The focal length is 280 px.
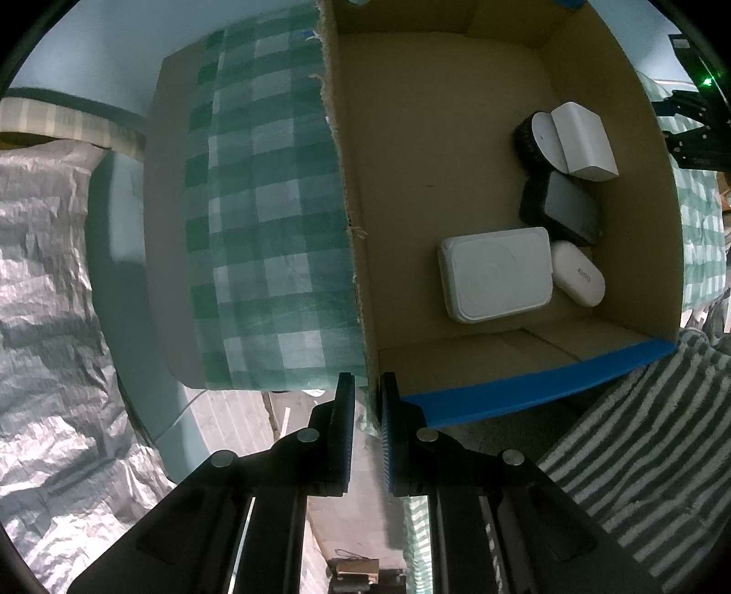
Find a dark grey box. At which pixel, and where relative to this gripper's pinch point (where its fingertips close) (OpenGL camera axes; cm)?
(562,208), offset (15.3, 11.2, -3.5)

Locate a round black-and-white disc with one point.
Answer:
(532, 137)

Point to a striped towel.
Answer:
(640,434)

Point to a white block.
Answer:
[583,139]

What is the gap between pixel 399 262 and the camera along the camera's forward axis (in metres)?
0.211

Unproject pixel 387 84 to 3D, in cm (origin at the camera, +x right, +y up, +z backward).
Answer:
(2.1, 19.2, -18.4)

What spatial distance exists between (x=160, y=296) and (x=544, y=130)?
37.5 cm

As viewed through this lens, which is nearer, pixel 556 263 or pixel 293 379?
pixel 556 263

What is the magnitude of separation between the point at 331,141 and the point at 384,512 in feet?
4.928

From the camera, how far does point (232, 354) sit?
0.228 m

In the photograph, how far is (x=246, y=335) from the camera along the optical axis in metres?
0.225

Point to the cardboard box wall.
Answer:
(361,274)

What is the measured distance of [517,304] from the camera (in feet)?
0.621

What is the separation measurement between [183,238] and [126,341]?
0.284m

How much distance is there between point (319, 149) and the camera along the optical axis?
198 millimetres

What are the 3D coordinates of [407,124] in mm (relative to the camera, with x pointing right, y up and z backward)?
(36, 150, -191)

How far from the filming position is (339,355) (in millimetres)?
225

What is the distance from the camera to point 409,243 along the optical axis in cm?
20.8

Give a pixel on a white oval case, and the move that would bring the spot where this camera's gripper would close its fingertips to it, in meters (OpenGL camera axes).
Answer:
(578, 273), offset (0.181, 0.064, -0.053)

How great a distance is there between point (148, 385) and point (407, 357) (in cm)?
45.1

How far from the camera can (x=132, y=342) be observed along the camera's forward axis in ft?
1.159

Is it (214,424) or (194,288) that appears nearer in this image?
(194,288)
